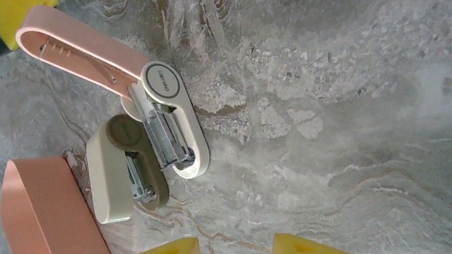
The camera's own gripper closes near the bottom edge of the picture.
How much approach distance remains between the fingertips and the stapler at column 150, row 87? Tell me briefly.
Roughly 7.9 centimetres ahead of the tips.
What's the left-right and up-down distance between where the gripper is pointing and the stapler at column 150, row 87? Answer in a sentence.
I'd say 4.3 centimetres left and 3.0 centimetres up.
